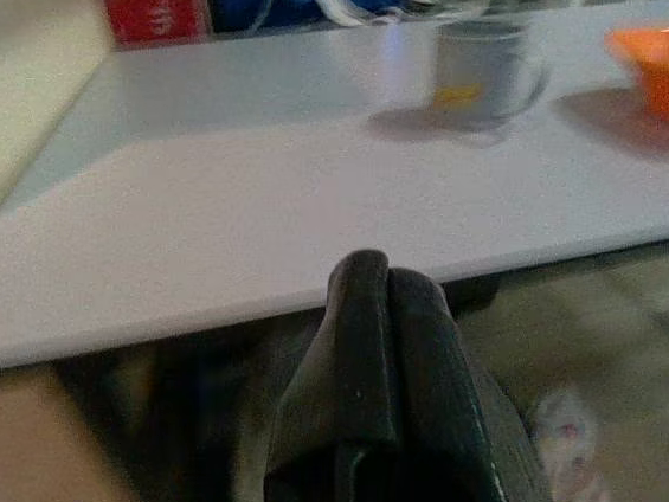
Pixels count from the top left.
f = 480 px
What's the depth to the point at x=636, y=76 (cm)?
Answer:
43.5 cm
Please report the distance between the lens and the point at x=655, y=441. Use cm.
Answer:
96.3 cm
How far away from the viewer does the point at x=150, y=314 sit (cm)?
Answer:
24.6 cm
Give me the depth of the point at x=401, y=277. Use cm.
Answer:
8.6 cm
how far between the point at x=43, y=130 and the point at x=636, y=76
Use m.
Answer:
0.578 m
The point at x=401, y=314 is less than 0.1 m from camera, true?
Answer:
Yes
